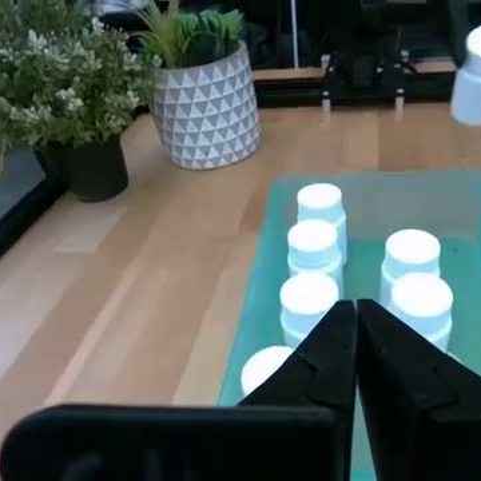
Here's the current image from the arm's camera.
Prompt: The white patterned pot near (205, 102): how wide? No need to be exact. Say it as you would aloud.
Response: twelve centimetres

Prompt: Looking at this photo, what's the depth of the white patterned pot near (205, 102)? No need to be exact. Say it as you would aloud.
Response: forty-nine centimetres

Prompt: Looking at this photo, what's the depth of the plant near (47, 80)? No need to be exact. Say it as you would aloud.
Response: thirty-nine centimetres

